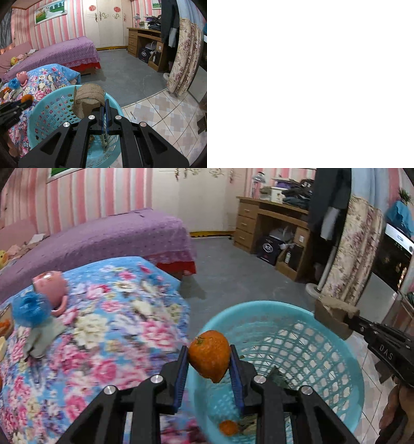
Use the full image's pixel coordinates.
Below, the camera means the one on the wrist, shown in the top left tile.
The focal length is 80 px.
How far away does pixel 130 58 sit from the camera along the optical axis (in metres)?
1.738

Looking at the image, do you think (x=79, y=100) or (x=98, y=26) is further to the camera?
(x=98, y=26)

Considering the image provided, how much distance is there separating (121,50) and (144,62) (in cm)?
102.1

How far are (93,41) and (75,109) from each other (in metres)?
2.405

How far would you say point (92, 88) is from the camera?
0.399 feet

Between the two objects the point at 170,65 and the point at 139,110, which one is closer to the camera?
the point at 139,110

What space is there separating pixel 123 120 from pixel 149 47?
6.218ft

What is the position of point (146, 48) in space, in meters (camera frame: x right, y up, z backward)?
(0.963, 0.742, -1.475)

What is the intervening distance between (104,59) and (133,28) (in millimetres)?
1053

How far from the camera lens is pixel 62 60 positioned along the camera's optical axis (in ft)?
3.026

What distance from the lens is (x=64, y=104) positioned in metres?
0.252

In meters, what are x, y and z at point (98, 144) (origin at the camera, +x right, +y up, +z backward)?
(-0.022, -0.277, -0.272)

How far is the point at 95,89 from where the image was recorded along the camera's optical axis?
4.72 inches

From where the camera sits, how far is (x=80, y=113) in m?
0.110

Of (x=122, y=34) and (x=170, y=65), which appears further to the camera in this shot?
(x=122, y=34)

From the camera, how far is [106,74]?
123.2cm

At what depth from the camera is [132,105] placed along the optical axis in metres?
0.756

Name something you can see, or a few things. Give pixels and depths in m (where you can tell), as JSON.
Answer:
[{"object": "mandarin", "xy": [26, 97]}, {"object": "purple bed", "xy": [64, 54], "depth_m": 0.894}, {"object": "brown cardboard roll", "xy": [87, 99], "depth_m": 0.104}]
